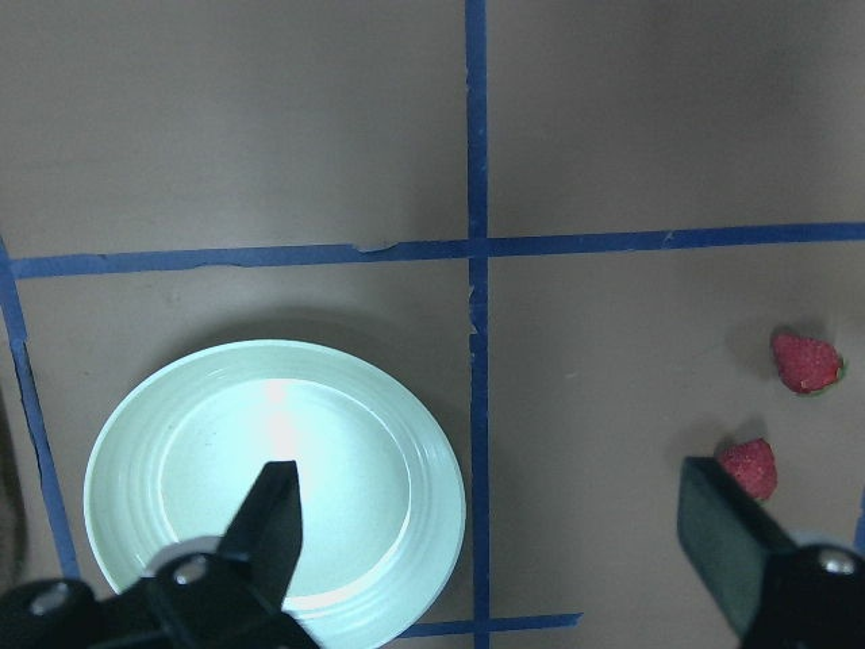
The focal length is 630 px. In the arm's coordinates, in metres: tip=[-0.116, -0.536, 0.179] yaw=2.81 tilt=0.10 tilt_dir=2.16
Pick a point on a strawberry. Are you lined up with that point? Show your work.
Strawberry: pixel (749, 460)
Going straight down, the gripper lands at: (446, 307)
Offset right in the image ≈ 0.164 m
Offset up in the image ≈ -0.085 m
Image right, in the arm's axes = (cos(yaw), sin(yaw)) = (cos(2.81), sin(2.81)) = (-0.946, 0.326)
Image up, in the arm's axes = (-sin(yaw), cos(yaw)) = (-0.326, -0.946)
Move = offset right × image right + offset up × image up = 0.164 × (-0.946, 0.326) + (-0.085) × (-0.326, -0.946) = (-0.127, 0.134) m
New position = tip + move = (-0.116, -0.536) + (-0.127, 0.134) = (-0.243, -0.402) m
Distance to move = √((-0.127)² + 0.134²) = 0.185 m
Lined up (within 0.02 m)? 0.185 ≥ 0.02, so no
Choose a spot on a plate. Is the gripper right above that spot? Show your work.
Plate: pixel (179, 456)
Going straight down, the gripper lands at: (446, 307)
Offset right in the image ≈ -0.145 m
Offset up in the image ≈ -0.076 m
Image right, in the arm's axes = (cos(yaw), sin(yaw)) = (cos(2.81), sin(2.81)) = (-0.946, 0.326)
Image up, in the arm's axes = (-sin(yaw), cos(yaw)) = (-0.326, -0.946)
Move = offset right × image right + offset up × image up = -0.145 × (-0.946, 0.326) + (-0.076) × (-0.326, -0.946) = (0.162, 0.025) m
New position = tip + move = (-0.116, -0.536) + (0.162, 0.025) = (0.046, -0.511) m
Distance to move = √(0.162² + 0.025²) = 0.164 m
Lined up (within 0.02 m)? 0.164 ≥ 0.02, so no
